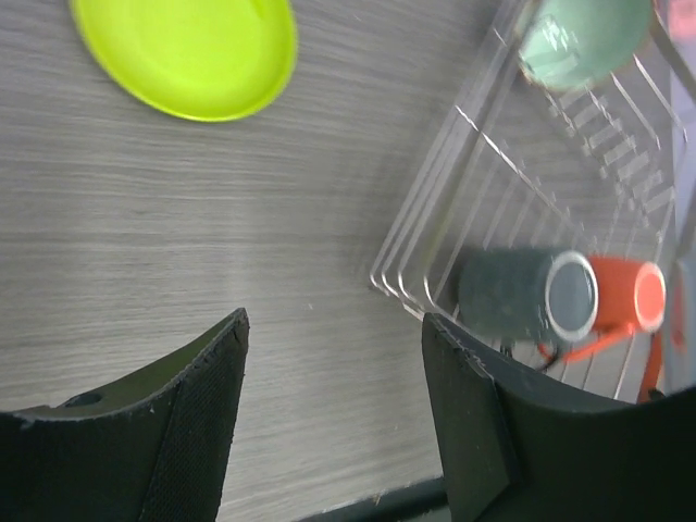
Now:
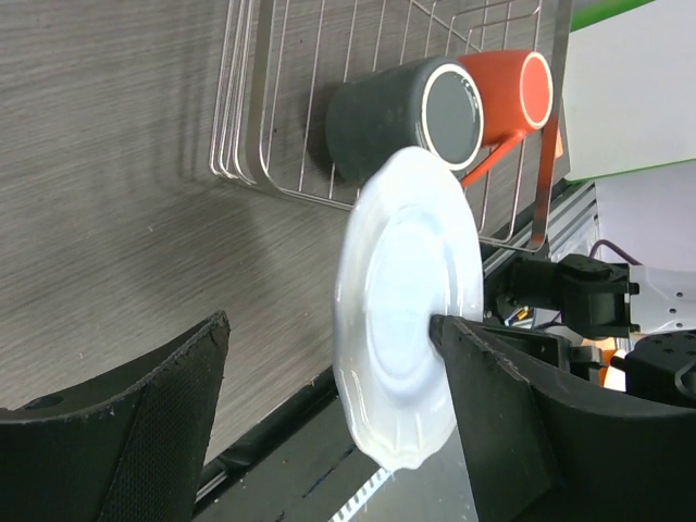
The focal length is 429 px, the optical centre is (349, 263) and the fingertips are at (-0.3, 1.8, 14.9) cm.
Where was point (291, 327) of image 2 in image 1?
[380, 435]
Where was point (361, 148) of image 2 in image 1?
[487, 299]
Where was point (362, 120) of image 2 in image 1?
[493, 279]
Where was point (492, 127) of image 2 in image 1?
[604, 315]
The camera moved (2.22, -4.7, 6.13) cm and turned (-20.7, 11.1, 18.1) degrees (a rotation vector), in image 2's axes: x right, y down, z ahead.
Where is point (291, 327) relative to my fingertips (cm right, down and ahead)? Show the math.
In image 1: (380, 435)
Lens distortion: small
Without the rotation = (380, 435) rotated by (20.7, -11.1, -18.1) degrees = (323, 269)
Disparity in y = 269 - 327 = -58 px
Pixels from centre = 269 - 263 = 6 px
Depth = (focal length · move down - pixels from centre · move ahead) / disparity = (429 · (-4.7) - 6 · 6.13) / (-58) = (-2016.3 - 36.78) / (-58) = -2053.08 / (-58) = 35.4 cm
Right of the camera = (x - centre x) · depth / focal length = (291 - 349) · 35.4 / 429 = -4.8 cm
Down from the camera = (y - centre y) · depth / focal length = (327 - 263) · 35.4 / 429 = 5.3 cm
Offset = (right, down, depth) - fingertips = (-4.8, 5.3, 35.4) - (-0.3, 1.8, 14.9) = (-4.5, 3.5, 20.5) cm
Is that point where the fingertips would close? no
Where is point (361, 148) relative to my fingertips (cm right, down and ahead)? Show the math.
In image 1: (487, 299)
Lens distortion: small
Without the rotation = (487, 299) rotated by (20.7, -11.1, -18.1) degrees = (384, 112)
Disparity in y = 112 - 148 = -36 px
Pixels from centre = 112 - 263 = -151 px
Depth = (focal length · move down - pixels from centre · move ahead) / disparity = (429 · (-4.7) - (-151) · 6.13) / (-36) = (-2016.3 - (-925.63)) / (-36) = -1090.67 / (-36) = 30.3 cm
Right of the camera = (x - centre x) · depth / focal length = (361 - 349) · 30.3 / 429 = 0.8 cm
Down from the camera = (y - centre y) · depth / focal length = (148 - 263) · 30.3 / 429 = -8.1 cm
Offset = (right, down, depth) - fingertips = (0.8, -8.1, 30.3) - (-0.3, 1.8, 14.9) = (1.1, -9.9, 15.4) cm
Is that point where the fingertips would close? no
